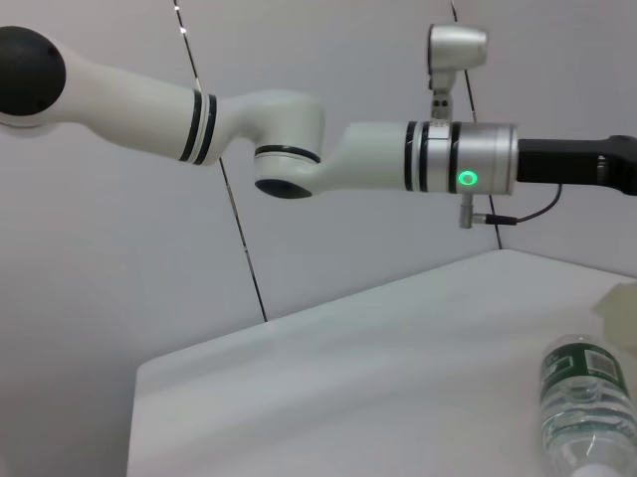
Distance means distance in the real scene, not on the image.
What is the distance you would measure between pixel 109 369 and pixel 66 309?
10.5cm

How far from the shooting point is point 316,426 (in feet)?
1.78

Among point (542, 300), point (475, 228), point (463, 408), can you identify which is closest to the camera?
point (463, 408)

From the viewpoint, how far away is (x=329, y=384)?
0.63m

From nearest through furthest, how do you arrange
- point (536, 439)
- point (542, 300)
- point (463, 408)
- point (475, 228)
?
point (536, 439), point (463, 408), point (542, 300), point (475, 228)

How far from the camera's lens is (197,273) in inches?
34.56

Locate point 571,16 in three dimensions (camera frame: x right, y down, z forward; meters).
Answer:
(0.282, -0.256, 0.696)

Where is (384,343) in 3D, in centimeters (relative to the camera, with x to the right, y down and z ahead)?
(6.9, 12.0, 69.9)

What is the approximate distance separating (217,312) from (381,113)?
0.39m

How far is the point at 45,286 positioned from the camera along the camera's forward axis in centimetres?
82.8

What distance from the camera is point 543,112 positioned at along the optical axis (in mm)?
790

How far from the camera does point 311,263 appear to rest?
0.92 meters

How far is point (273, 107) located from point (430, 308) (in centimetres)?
39.4

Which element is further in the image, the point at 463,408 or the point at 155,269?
the point at 155,269

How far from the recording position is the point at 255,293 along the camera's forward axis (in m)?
0.90

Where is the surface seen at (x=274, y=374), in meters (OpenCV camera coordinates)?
(-0.058, 0.154, 0.691)

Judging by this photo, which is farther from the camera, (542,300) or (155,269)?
(155,269)

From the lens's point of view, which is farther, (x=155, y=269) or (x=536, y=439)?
(x=155, y=269)

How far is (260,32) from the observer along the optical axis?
852mm

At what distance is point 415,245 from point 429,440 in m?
0.51

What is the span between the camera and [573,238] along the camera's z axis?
810 millimetres

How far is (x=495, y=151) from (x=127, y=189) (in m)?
0.56

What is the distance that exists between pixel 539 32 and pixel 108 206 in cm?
60.7
